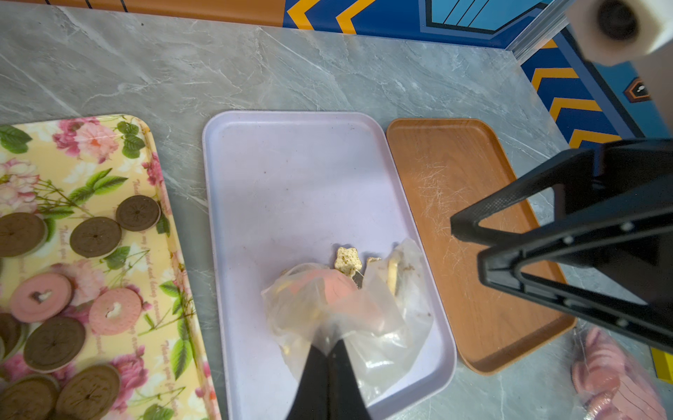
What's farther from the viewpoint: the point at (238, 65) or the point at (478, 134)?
point at (478, 134)
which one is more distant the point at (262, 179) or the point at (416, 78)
point at (416, 78)
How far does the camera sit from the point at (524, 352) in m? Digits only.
0.277
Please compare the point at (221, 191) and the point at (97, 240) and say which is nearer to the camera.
point at (97, 240)
